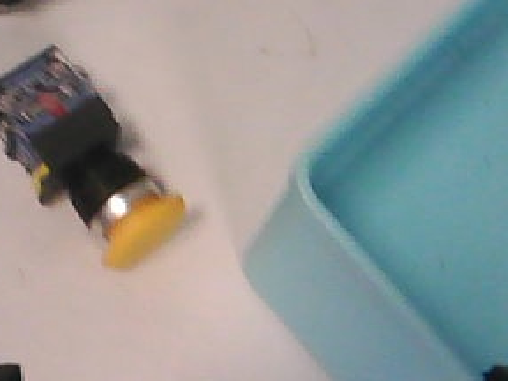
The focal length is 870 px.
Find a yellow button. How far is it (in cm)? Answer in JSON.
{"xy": [152, 221], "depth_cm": 31.5}
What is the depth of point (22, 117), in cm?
31.3
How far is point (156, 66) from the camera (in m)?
0.366
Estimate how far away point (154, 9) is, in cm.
37.3
